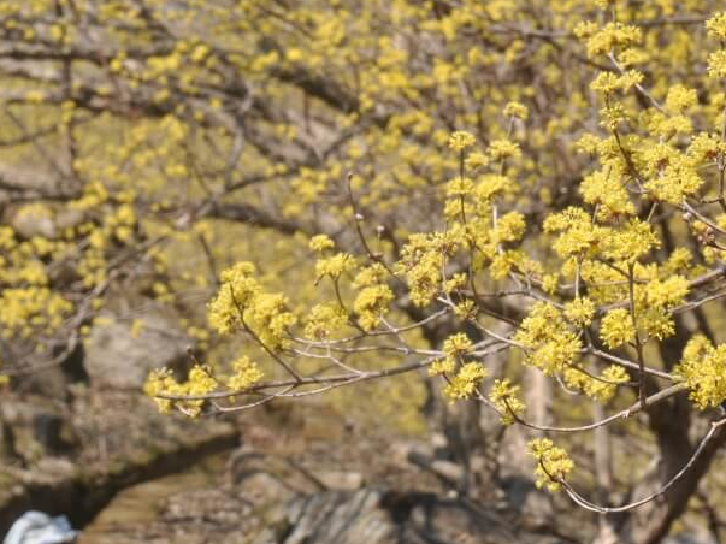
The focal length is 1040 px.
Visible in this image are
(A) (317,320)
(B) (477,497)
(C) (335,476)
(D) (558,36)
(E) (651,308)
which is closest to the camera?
(E) (651,308)

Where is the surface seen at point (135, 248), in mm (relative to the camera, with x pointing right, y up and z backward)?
(-1985, 201, -9272)

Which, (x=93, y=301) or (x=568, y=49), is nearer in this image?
(x=568, y=49)

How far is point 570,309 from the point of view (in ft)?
9.13

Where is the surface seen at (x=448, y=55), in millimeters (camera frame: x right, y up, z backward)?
(763, 1916, -9250)

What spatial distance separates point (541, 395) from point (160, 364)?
763 cm

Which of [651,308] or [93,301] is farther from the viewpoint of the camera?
[93,301]

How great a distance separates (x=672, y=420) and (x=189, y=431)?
912 centimetres

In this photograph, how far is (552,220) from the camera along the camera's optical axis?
117 inches

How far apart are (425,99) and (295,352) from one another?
6.48 meters

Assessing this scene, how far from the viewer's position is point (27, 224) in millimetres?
17789

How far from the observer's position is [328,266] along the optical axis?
3.24m

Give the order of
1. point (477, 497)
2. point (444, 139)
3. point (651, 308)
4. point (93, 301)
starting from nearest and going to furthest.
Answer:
point (651, 308), point (444, 139), point (93, 301), point (477, 497)

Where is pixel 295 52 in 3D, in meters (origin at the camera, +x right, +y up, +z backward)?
(-0.56, 1.86, -8.93)

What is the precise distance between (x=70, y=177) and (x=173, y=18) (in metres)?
1.90

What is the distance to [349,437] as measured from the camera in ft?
54.5

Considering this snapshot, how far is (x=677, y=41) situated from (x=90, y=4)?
6.17 metres

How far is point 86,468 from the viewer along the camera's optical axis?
1337cm

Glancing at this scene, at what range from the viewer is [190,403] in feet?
10.9

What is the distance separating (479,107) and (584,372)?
17.5ft

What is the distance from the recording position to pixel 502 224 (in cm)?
328

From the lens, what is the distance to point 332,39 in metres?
8.91
